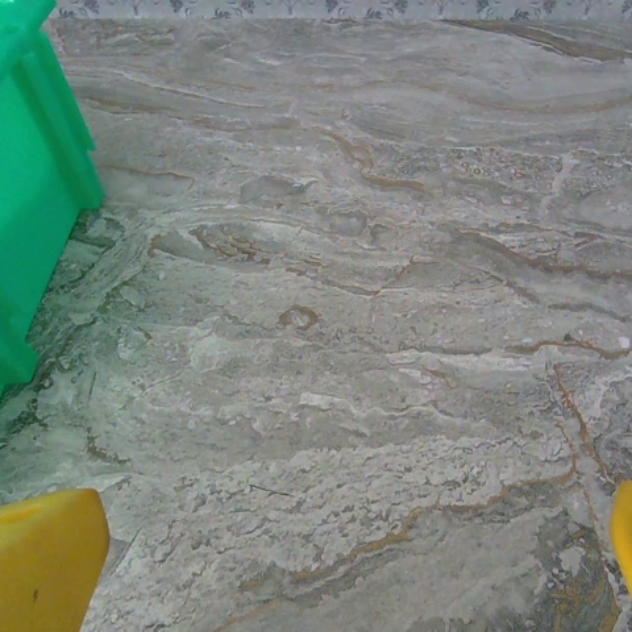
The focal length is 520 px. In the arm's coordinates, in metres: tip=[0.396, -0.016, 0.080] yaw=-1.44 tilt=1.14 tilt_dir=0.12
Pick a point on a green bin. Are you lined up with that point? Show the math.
Green bin: at (15, 178)
Going straight down, the gripper lands at: (356, 591)
Error right in the image ≈ -0.118 m
Error up in the image ≈ 0.117 m
Image right, in the arm's axes = (cos(yaw), sin(yaw)) = (cos(-1.44), sin(-1.44)) = (0.130, -0.991)
Image up, in the arm's axes = (-sin(yaw), cos(yaw)) = (0.991, 0.130)
Move = error right × image right + error up × image up = -0.118 × (0.130, -0.991) + 0.117 × (0.991, 0.130) = (0.101, 0.132) m
New position = tip + move = (0.396, -0.016) + (0.101, 0.132) = (0.497, 0.116) m
Length of the move = √(0.101² + 0.132²) = 0.166 m
Lined up (within 0.02 m)? 0.166 ≥ 0.02, so no
